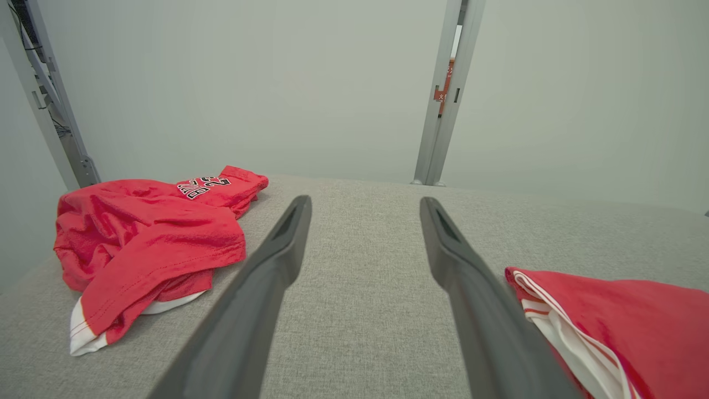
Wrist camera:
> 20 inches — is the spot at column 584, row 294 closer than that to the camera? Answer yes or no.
yes
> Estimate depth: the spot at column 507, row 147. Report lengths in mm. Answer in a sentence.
The spot at column 507, row 147 has a depth from the camera of 726 millimeters.
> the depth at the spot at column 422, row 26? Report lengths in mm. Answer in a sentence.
The distance between the lens and the spot at column 422, row 26 is 598 millimeters.
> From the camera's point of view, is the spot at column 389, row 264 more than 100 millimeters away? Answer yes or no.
yes
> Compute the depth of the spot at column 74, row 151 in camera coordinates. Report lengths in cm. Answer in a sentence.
The camera is separated from the spot at column 74, row 151 by 76.1 centimeters.
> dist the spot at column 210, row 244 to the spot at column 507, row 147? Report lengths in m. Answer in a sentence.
The Euclidean distance from the spot at column 210, row 244 to the spot at column 507, row 147 measures 0.748 meters.
